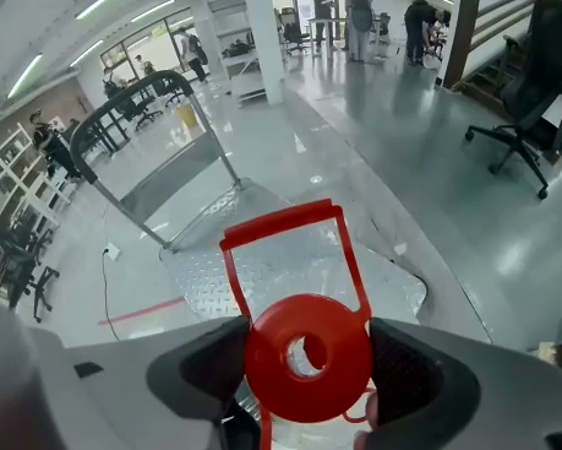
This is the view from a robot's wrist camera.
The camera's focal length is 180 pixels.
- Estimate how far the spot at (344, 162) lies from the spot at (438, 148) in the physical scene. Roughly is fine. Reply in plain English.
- approx 57 cm
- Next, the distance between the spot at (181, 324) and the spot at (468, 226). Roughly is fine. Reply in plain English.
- My estimate is 138 cm.
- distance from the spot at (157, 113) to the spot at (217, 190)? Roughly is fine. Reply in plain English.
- About 379 cm, straight-line.
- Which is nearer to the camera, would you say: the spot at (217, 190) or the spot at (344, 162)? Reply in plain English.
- I'd say the spot at (344, 162).
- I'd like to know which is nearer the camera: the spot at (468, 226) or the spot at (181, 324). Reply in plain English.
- The spot at (468, 226) is nearer the lens.
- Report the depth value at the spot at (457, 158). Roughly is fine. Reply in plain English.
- Estimated at 71 cm.
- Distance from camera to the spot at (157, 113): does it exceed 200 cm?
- Yes
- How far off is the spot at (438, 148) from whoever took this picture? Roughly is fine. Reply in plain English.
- Roughly 77 cm.
